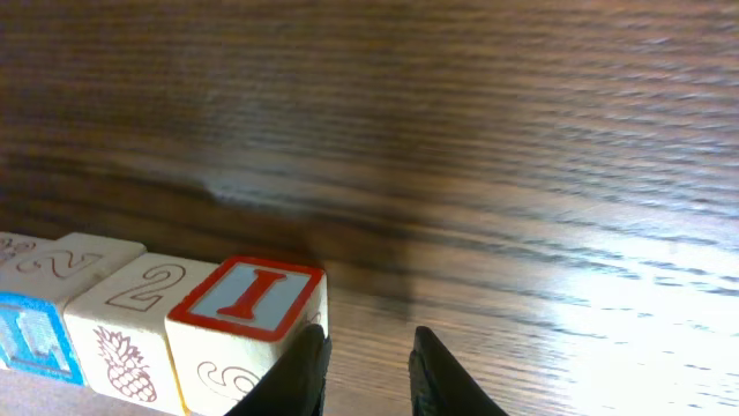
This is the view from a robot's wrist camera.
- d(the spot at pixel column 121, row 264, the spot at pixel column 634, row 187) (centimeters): 13.8
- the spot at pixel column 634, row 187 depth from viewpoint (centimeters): 7.8
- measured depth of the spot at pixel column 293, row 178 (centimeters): 9.8
